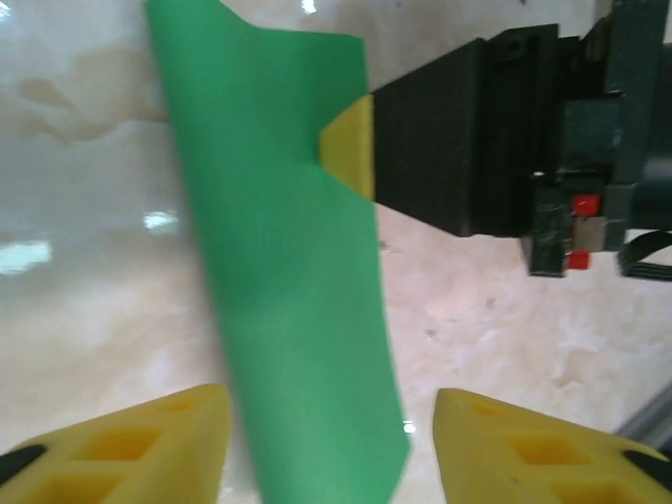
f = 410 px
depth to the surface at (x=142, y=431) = 7.2 centimeters.
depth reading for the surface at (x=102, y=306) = 13.9 centimeters.
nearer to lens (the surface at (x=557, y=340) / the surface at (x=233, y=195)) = The surface at (x=233, y=195).
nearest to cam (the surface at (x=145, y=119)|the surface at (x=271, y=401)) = The surface at (x=145, y=119).
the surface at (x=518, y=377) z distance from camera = 24.9 centimeters.
